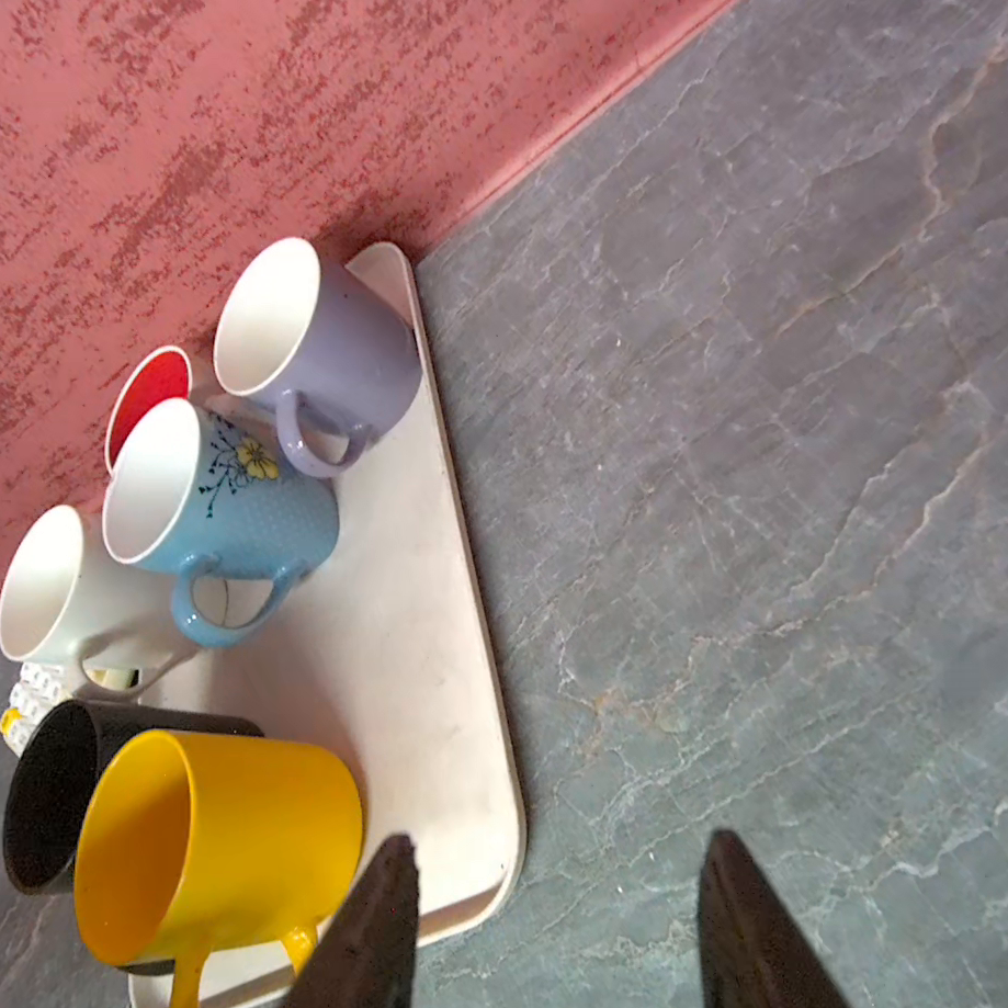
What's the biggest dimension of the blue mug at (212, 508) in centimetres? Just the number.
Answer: 11.7
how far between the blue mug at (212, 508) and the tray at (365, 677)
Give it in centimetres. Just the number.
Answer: 11.4
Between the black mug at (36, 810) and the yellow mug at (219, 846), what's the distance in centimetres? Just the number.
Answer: 15.5
